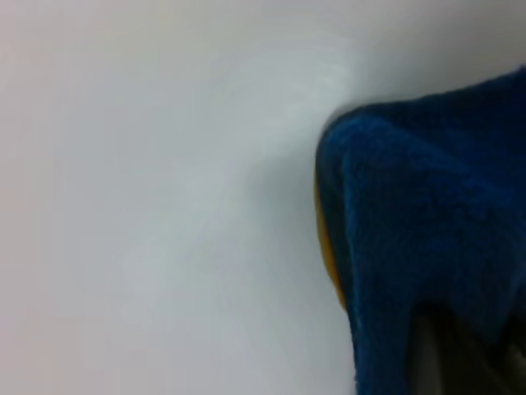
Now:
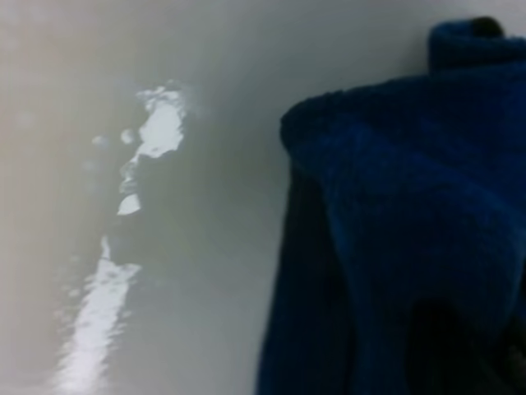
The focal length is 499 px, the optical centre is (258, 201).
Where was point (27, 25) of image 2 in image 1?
out of view
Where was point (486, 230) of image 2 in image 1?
moved
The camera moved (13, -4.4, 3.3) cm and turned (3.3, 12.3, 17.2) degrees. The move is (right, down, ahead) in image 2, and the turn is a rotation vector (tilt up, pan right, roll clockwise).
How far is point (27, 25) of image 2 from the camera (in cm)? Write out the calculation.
Same point in image 1: out of view, so can't triangulate
Depth ≈ 11.6 cm
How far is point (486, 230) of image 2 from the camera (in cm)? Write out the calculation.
Same point in image 1: it moved, so can't triangulate
Depth ≈ 10.8 cm
